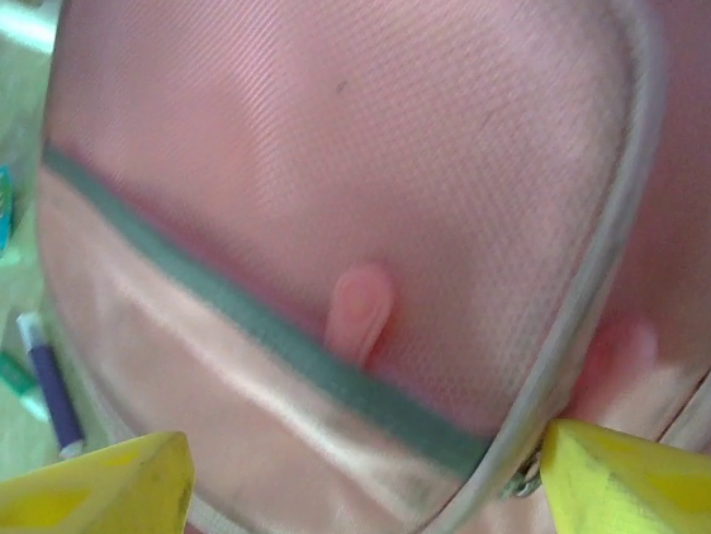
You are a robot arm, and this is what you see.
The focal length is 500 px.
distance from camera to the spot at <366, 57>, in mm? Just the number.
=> 113
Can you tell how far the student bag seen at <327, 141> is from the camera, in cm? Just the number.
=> 11.9
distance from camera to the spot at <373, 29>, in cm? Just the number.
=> 11.2
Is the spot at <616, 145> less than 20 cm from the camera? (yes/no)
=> Yes
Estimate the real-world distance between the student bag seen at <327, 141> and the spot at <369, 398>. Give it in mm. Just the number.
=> 61
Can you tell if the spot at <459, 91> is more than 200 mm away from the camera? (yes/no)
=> No
